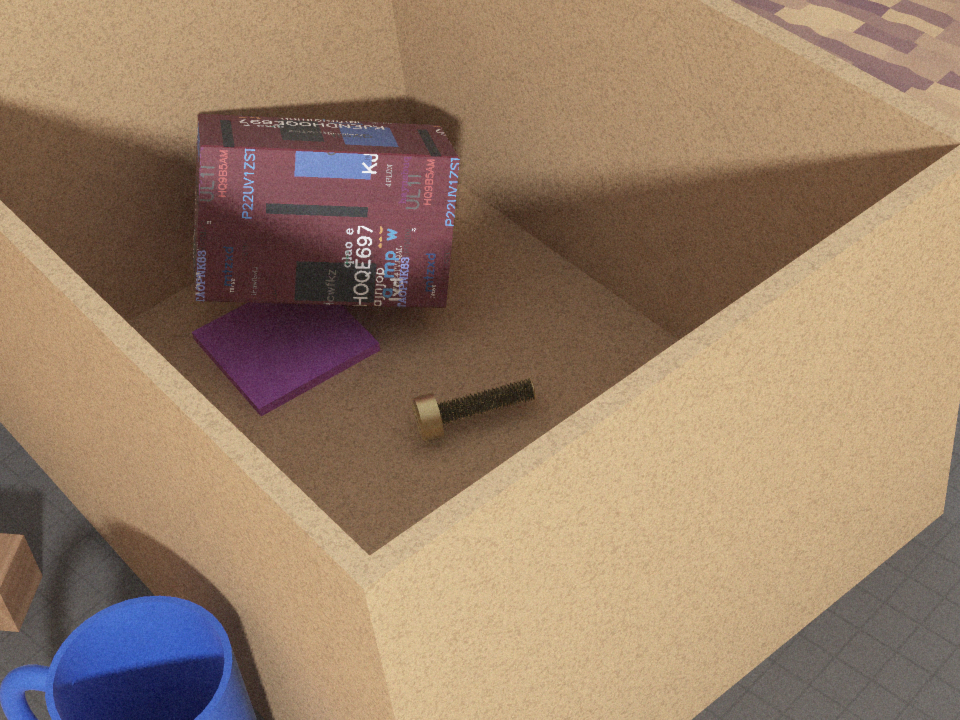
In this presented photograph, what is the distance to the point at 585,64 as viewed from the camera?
82.7cm

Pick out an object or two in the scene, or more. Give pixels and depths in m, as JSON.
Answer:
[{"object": "bolt", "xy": [466, 406], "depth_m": 0.857}, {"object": "box", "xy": [323, 212], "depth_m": 0.865}]

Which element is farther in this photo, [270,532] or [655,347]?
[655,347]

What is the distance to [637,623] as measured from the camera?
2.164 ft

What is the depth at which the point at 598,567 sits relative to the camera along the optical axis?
2.025 feet

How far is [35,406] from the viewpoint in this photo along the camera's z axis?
80.3cm

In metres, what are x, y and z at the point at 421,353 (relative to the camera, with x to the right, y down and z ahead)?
(-0.031, -0.003, 0.907)

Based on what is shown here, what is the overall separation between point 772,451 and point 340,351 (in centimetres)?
31.1

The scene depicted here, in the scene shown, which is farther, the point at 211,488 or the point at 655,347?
the point at 655,347

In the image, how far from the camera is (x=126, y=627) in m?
0.69

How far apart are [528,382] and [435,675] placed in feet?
0.98

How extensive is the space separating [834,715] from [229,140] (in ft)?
1.31

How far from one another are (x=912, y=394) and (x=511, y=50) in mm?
287

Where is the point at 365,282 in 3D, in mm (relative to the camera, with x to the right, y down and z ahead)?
(-59, -40, 883)

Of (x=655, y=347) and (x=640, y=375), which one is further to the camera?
(x=655, y=347)

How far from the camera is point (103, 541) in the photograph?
84.2 cm

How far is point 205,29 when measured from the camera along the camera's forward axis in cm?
87.7

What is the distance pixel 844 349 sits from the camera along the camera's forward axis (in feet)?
2.14
